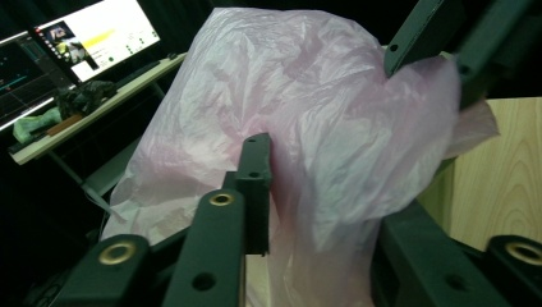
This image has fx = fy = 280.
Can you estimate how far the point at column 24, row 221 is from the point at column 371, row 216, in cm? 172.8cm
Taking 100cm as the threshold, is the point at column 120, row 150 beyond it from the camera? yes
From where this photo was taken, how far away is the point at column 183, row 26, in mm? 2072mm
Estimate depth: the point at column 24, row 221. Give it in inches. 51.0in
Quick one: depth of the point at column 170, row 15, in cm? 200.6cm
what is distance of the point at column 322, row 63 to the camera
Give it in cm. 12.5cm
